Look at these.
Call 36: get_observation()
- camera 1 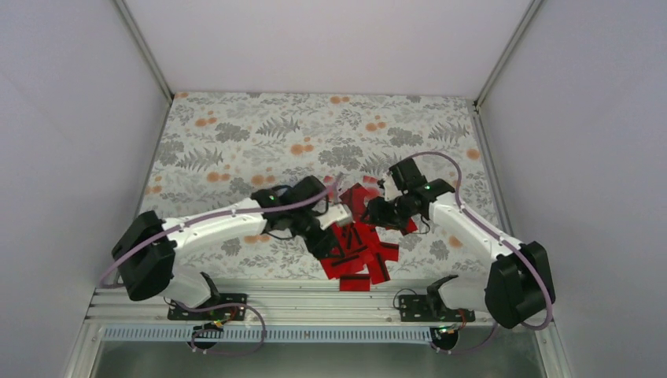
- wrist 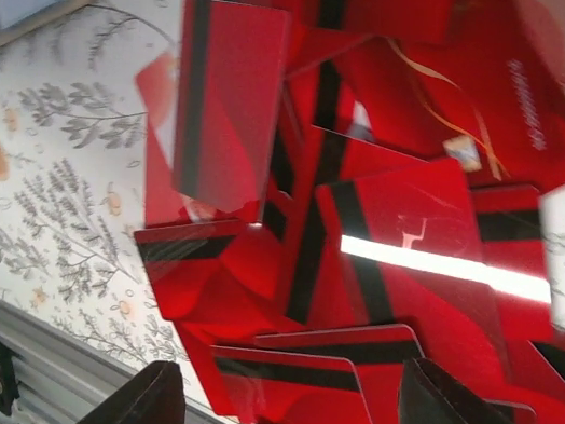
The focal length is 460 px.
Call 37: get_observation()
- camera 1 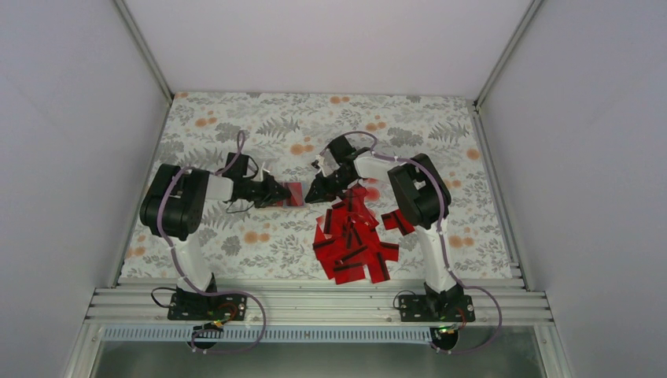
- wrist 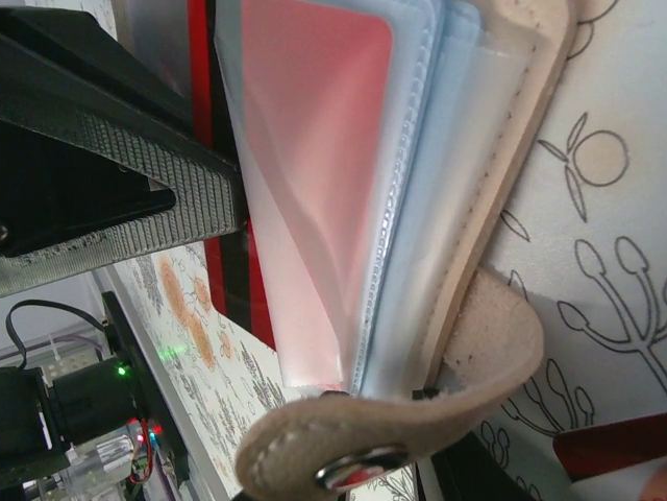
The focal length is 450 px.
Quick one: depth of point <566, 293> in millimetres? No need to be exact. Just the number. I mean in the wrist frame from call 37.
60
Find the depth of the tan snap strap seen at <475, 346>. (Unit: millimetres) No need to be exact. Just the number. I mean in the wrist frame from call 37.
75
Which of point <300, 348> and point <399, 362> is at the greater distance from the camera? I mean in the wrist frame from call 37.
point <300, 348>
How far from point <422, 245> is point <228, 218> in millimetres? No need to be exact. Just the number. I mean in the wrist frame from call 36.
88
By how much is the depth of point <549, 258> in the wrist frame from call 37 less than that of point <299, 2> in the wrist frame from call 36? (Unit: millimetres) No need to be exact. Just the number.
105
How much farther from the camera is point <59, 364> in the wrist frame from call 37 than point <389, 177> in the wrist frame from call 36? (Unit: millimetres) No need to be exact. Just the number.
527
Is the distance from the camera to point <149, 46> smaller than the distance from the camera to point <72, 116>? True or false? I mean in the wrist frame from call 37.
false
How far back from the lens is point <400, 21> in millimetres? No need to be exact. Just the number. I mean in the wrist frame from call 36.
149
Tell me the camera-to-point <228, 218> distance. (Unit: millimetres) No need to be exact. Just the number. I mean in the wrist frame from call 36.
211
